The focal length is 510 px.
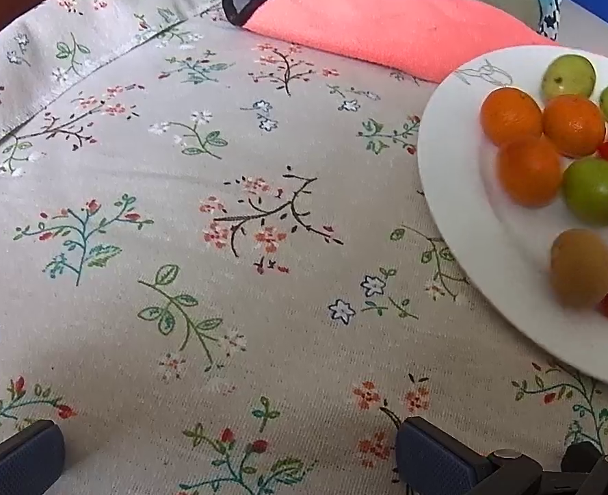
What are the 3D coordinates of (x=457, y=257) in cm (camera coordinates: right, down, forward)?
(6.1, 0.3, 19.5)

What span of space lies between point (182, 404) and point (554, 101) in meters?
0.223

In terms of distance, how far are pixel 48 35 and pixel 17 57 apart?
0.029 meters

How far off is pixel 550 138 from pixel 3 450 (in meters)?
0.256

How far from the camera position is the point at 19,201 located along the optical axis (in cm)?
20.2

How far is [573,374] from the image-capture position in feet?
0.575

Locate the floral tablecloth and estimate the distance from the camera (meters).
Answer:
(128, 239), 0.191 meters

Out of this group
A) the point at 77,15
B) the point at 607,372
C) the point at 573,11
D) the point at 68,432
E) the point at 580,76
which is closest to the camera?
the point at 68,432

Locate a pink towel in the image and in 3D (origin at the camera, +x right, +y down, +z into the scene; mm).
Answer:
(375, 14), at (49, -148, 299)

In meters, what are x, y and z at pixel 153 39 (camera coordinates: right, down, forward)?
(-0.094, -0.139, 0.306)

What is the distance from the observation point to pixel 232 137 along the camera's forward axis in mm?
237

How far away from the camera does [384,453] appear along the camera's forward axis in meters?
0.151

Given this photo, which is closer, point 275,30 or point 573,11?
point 275,30

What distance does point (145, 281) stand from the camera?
0.590 feet

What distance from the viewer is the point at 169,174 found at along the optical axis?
0.215 m

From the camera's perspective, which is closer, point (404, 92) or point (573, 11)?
point (404, 92)

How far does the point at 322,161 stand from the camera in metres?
0.232

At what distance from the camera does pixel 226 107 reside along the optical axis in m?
0.251

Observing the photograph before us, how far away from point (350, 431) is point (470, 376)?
0.162 feet
